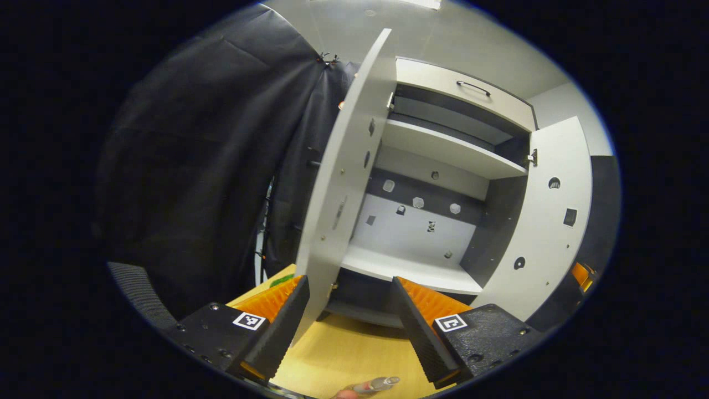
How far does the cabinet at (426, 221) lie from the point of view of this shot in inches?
25.3 inches

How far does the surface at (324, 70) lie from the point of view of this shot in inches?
29.9 inches

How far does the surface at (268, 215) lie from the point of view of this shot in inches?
30.5 inches

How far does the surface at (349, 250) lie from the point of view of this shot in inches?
21.3 inches

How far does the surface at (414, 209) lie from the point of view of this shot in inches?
25.6 inches

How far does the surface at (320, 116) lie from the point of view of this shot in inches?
30.8 inches

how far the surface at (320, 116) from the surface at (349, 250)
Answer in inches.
28.4 inches

